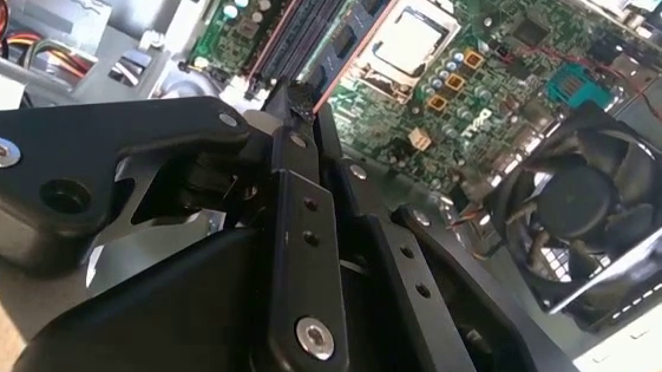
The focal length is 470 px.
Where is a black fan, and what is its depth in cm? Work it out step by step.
Location: (584, 209)
Endpoints: (510, 248), (650, 146)
Span in the image = sqrt((650 - 510)**2 + (248 - 146)**2) = 173 px
True span ~ 9.1 cm
Distance from the camera = focal length * true span / span in the image = 470 * 9.1 / 173 = 24.7 cm
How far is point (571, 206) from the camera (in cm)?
25.5
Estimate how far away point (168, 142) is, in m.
0.09
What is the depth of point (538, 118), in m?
0.33
